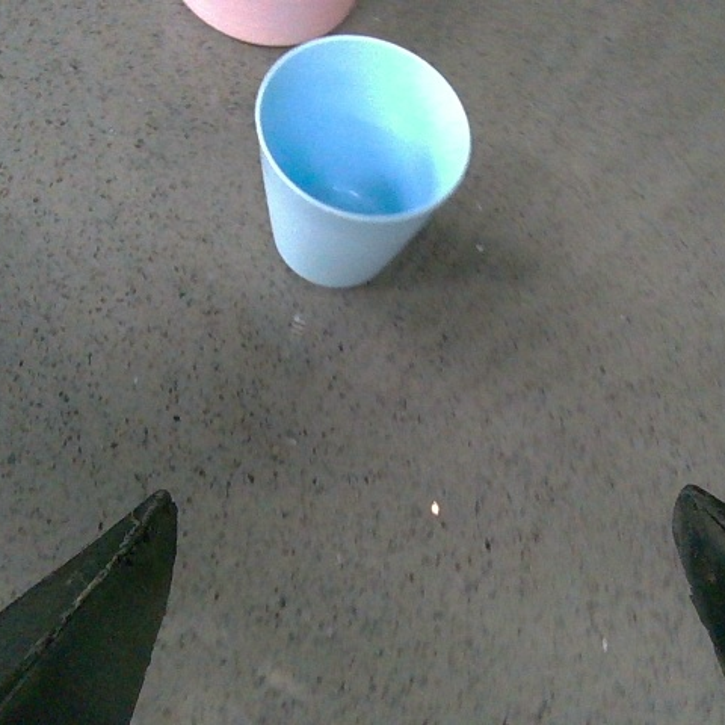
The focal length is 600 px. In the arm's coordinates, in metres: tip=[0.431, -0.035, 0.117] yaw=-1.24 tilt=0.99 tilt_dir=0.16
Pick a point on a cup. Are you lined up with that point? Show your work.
Cup: pixel (361, 124)
Spot straight below the gripper: (290, 587)
Error right in the picture: about 0.008 m
Error up in the picture: about 0.176 m
Picture right, in the arm's axes = (cos(yaw), sin(yaw)) = (cos(-1.24), sin(-1.24)) = (0.325, -0.946)
Picture up, in the arm's axes = (-sin(yaw), cos(yaw)) = (0.946, 0.325)
Move = error right * picture right + error up * picture up = 0.008 * (0.325, -0.946) + 0.176 * (0.946, 0.325) = (0.169, 0.050) m
New position = tip + move = (0.431, -0.035) + (0.169, 0.050) = (0.600, 0.015) m
Length of the move = sqrt(0.169^2 + 0.050^2) = 0.176 m
Lined up (within 0.02 m)? 0.176 >= 0.02, so no
